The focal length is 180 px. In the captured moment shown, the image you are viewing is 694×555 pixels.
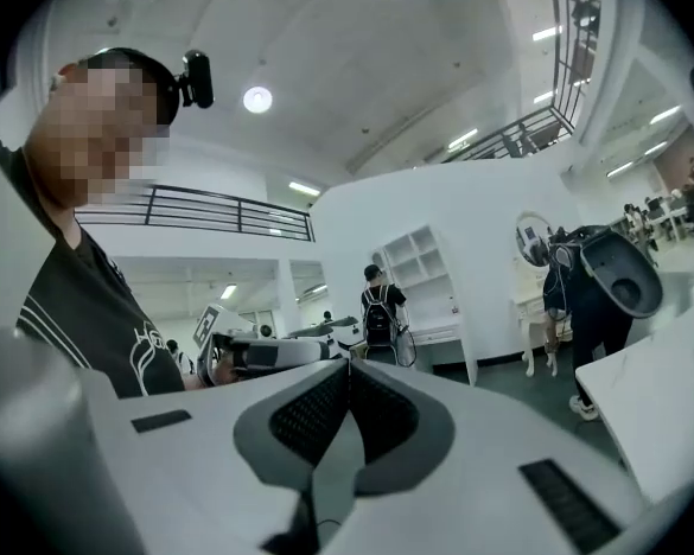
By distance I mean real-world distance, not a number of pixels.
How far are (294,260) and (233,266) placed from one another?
1052 millimetres

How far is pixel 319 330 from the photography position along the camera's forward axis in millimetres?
2074

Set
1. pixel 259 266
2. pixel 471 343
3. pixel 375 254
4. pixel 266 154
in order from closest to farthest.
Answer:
pixel 471 343 < pixel 375 254 < pixel 259 266 < pixel 266 154

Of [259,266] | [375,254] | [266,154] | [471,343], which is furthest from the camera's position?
[266,154]

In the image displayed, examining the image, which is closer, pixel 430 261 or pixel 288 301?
pixel 430 261

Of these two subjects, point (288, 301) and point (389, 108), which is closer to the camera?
point (288, 301)

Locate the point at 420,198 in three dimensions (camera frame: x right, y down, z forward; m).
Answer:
(0.980, -1.050, 2.160)

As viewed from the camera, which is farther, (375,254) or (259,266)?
(259,266)

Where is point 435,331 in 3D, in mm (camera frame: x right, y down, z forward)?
(864, 531, 1605)

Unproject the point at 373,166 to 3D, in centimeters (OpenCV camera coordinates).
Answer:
(89.1, -381.6, 550.8)

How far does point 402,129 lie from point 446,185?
3.824 m

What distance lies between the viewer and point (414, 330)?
177.9 centimetres

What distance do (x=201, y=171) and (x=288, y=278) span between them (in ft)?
8.691

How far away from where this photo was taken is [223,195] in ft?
8.459

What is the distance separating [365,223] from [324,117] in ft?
11.597

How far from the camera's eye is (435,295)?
6.716 feet

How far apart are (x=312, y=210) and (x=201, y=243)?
230.7cm

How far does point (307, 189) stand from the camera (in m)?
5.242

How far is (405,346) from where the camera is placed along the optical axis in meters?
1.812

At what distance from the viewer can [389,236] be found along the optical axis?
2.482 metres

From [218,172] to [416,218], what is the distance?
365.9 centimetres

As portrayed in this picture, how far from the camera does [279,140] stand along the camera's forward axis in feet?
12.503

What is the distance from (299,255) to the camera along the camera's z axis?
3236 mm
